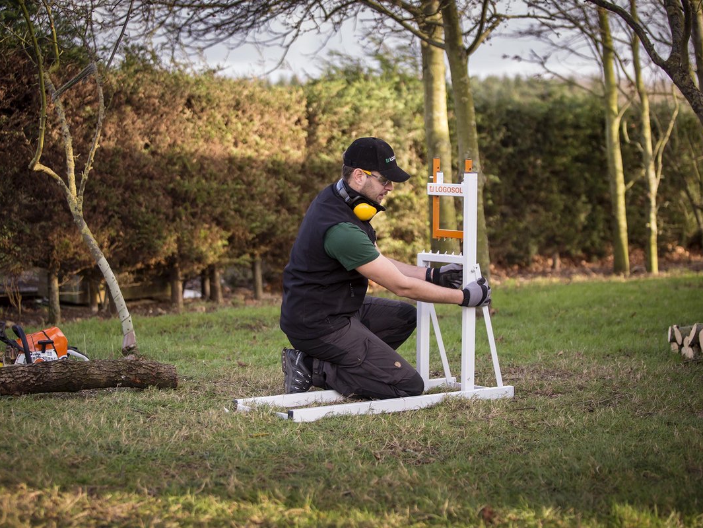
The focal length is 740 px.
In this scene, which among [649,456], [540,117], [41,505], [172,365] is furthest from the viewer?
[540,117]

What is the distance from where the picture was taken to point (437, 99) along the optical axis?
380 inches

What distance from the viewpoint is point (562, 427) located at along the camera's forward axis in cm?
423

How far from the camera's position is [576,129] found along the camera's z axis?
608 inches

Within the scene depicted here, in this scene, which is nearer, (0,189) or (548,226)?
(0,189)

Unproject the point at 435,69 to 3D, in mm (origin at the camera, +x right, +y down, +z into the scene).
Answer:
(1090, -2523, 9618)

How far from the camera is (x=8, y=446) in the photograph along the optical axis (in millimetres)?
3687

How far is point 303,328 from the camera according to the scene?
485cm

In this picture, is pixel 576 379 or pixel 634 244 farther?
pixel 634 244

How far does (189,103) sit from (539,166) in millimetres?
7772

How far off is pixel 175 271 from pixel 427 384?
18.6 ft

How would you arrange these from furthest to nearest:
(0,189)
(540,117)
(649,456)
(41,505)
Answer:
(540,117) → (0,189) → (649,456) → (41,505)

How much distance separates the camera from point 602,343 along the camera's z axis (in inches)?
282

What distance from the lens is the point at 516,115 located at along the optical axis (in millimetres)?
14705

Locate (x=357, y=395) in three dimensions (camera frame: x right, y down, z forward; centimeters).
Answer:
(4, 89, 500)

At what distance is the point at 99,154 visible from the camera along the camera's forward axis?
8.72 m

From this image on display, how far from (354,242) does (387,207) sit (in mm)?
8176

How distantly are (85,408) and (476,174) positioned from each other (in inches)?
117

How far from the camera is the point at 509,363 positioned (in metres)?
6.34

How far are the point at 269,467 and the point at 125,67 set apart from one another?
6748 mm

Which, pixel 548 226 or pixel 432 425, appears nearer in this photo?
pixel 432 425

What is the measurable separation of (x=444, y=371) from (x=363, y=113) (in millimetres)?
7293

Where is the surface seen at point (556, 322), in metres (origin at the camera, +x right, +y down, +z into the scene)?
(2.35, 0.67, 8.45)
